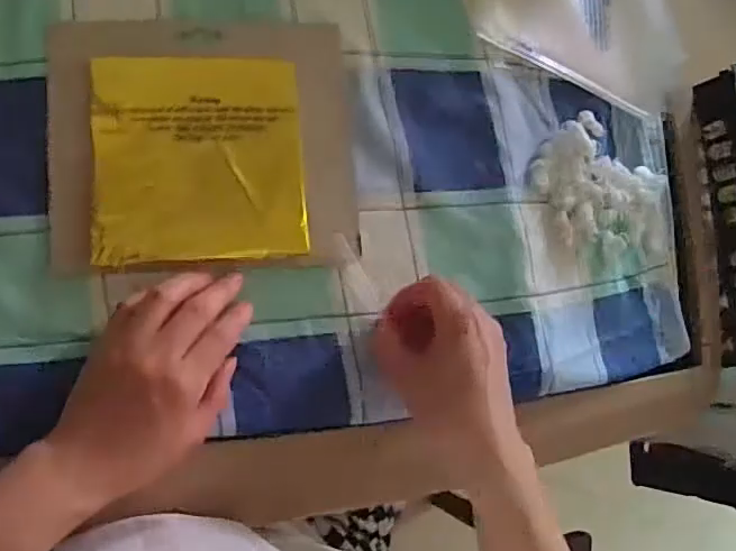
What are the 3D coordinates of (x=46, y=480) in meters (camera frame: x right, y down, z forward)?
(-0.162, 0.107, 0.317)

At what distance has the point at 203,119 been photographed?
1.328 ft

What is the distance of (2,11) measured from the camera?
1.207ft

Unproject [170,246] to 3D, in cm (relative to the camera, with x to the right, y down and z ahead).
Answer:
(-11.5, -1.8, 39.4)

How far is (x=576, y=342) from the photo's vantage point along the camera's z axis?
1.670ft

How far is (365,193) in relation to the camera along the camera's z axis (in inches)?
17.91

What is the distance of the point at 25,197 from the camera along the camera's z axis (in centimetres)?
36.6

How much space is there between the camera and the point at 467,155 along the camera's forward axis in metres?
0.490

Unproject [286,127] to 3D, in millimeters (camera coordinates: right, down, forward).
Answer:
(-49, -93, 428)

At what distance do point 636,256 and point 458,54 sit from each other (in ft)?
0.740

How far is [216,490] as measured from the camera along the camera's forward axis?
1.315 feet

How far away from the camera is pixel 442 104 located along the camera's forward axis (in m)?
0.489

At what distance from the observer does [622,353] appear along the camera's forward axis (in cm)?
53.7
